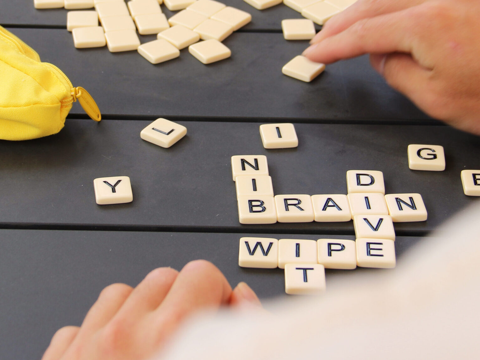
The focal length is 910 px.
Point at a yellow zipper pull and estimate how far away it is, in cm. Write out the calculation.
Pixel: (86, 102)
Opposite edges: (73, 87), (99, 120)
Size in pixels = √((99 − 73)² + (120 − 87)²) = 42 px
Physical size ≈ 2.3 cm
Depth = focal length × physical size / size in pixels = 910 × 2.3 / 42 = 49.8 cm
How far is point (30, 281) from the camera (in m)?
0.438
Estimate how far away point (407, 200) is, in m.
0.477
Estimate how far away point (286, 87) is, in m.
0.550
